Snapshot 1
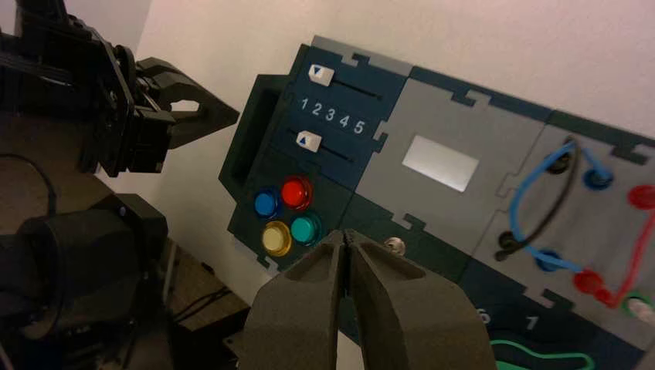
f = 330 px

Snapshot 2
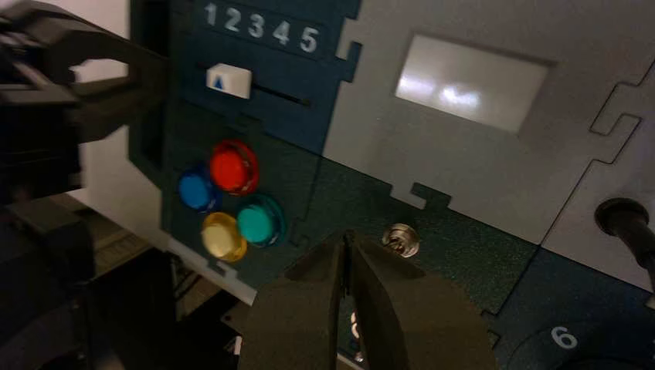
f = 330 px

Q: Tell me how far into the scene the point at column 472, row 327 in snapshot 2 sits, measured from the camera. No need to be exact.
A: 7 cm.
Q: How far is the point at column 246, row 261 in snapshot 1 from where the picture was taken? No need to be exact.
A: 43 cm.
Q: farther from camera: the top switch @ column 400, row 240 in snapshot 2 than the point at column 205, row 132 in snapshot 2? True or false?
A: False.
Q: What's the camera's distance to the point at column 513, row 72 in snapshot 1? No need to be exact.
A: 23 cm.
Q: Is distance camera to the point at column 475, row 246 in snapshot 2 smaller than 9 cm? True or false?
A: False.
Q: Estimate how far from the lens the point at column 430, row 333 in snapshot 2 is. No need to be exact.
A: 7 cm.
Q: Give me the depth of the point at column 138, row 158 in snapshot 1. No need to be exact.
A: 19 cm.
